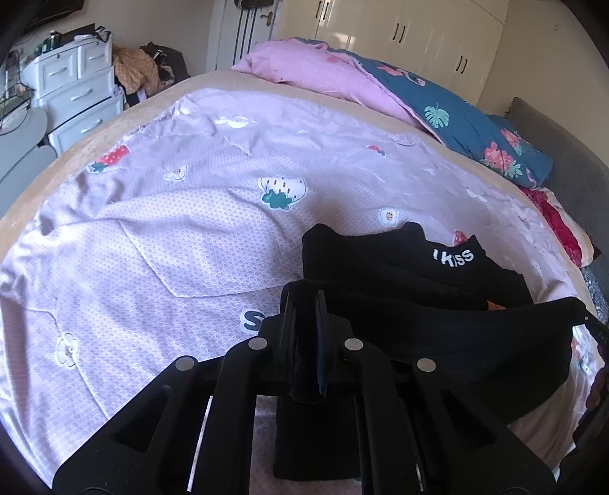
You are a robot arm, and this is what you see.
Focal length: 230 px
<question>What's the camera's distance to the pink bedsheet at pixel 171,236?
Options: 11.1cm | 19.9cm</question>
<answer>19.9cm</answer>
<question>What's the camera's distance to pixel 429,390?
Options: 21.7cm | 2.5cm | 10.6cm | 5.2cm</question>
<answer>5.2cm</answer>
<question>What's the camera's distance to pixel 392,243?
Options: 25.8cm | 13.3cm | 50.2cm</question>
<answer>25.8cm</answer>
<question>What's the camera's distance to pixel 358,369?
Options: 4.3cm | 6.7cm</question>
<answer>6.7cm</answer>
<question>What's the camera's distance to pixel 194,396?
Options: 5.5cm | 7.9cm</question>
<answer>5.5cm</answer>
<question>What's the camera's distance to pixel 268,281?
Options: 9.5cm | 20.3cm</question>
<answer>20.3cm</answer>
